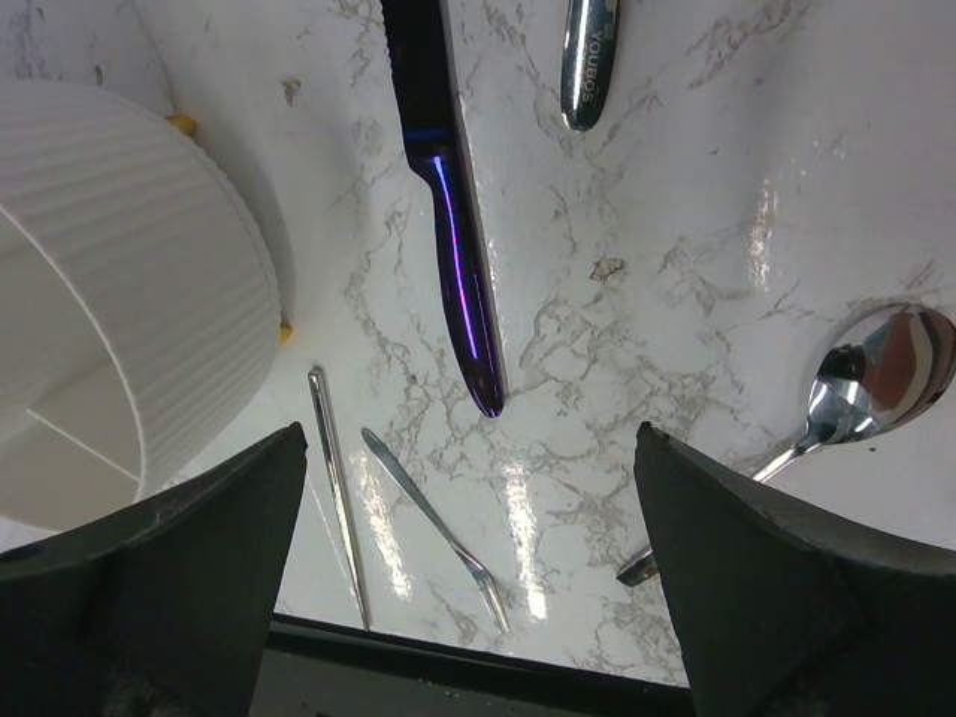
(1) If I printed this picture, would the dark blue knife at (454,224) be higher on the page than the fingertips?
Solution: Yes.
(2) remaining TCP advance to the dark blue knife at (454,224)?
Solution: It's 90 millimeters.
